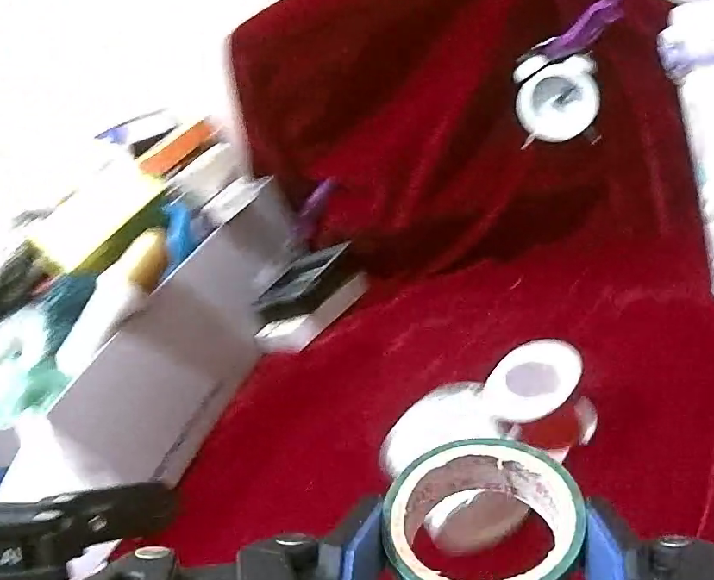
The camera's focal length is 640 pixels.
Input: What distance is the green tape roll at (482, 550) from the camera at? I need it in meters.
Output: about 0.312 m
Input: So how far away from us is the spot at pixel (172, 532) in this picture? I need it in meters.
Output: about 0.435 m
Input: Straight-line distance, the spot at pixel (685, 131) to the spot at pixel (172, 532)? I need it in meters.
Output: about 0.459 m
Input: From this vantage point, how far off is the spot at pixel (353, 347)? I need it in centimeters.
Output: about 50.8 cm
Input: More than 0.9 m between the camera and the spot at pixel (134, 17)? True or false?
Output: false
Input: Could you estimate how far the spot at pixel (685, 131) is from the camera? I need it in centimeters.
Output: about 38.3 cm
